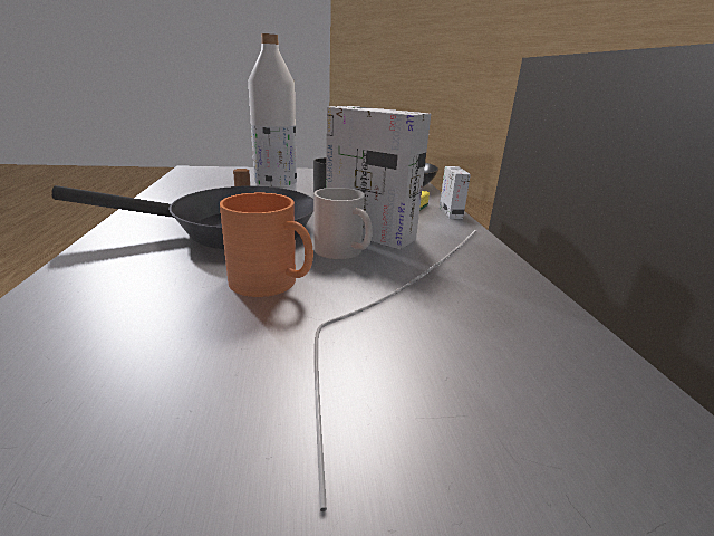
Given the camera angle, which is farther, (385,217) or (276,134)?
(276,134)

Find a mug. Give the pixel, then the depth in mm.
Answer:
(340, 222), 572 mm

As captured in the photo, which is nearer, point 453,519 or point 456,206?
point 453,519

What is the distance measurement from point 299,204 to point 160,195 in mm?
331

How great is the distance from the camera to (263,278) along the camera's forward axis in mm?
476

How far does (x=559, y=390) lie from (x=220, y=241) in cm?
47.9

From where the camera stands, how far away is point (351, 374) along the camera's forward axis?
36.6 cm

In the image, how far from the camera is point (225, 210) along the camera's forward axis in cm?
44.9

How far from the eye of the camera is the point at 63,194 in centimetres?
61.0

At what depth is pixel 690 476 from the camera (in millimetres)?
285

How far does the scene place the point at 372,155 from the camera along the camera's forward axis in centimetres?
61.0

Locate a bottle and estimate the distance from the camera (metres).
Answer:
(272,118), 0.753 metres

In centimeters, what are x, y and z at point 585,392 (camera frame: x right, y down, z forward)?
(20.6, 11.2, 35.9)

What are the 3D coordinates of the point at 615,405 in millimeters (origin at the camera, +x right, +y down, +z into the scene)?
(225, 120, 346)

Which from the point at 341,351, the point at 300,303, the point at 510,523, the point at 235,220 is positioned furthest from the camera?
the point at 300,303

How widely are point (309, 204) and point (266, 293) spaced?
276 mm

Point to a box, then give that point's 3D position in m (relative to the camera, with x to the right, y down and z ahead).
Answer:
(454,192), at (0.190, -0.147, 0.773)

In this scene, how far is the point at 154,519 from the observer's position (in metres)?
0.241

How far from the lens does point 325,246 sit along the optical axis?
593 millimetres

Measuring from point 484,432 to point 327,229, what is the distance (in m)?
0.356
